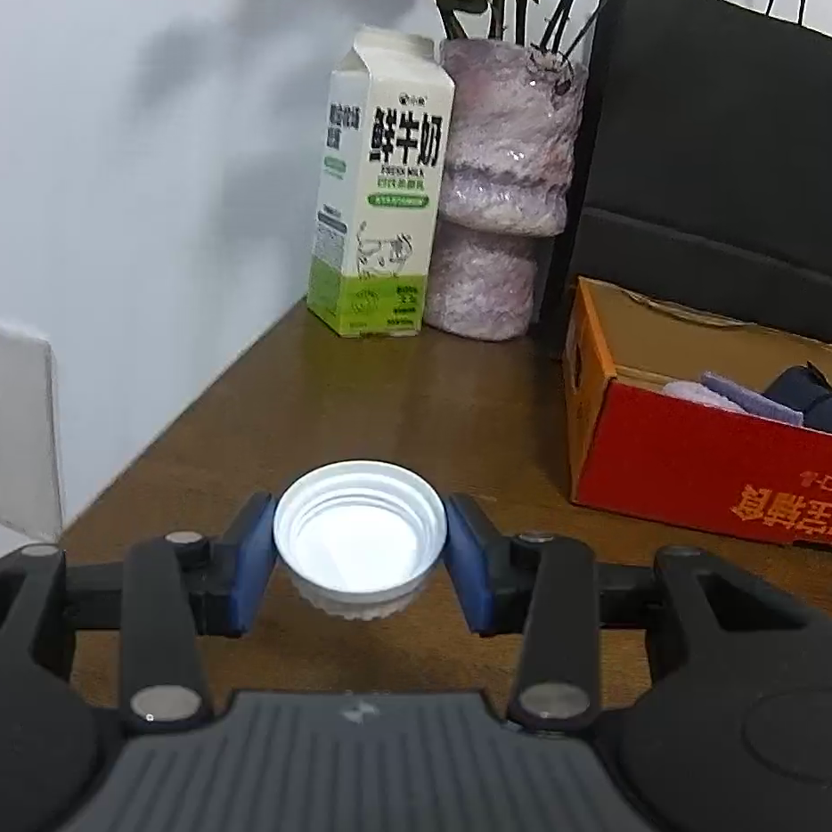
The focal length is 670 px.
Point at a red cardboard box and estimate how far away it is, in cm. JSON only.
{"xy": [649, 452], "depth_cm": 30.4}
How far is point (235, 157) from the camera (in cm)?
66.8
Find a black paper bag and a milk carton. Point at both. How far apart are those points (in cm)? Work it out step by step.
Black paper bag: at (733, 131), depth ≈ 45.8 cm
Milk carton: at (387, 119), depth ≈ 46.1 cm
Difference in the image plane ≈ 28.1 cm
Depth difference = 46.1 − 45.8 = 0.3 cm
Distance = √(difference in the image plane² + depth difference²) = √(28.1² + 0.3²) = 28.1 cm
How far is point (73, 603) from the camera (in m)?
0.10
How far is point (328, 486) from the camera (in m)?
0.14
